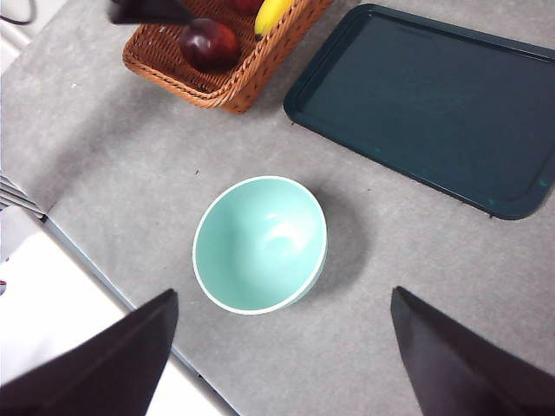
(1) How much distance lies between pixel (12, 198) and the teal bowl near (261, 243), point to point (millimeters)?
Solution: 394 mm or so.
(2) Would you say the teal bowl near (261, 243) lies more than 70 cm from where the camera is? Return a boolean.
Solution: False
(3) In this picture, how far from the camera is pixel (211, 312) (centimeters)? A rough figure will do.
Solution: I'd say 38 cm.
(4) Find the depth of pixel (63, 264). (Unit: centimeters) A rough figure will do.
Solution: 46 cm.
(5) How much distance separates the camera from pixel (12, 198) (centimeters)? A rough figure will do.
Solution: 54 cm or so.
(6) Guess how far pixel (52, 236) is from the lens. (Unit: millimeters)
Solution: Roughly 493 mm from the viewpoint.
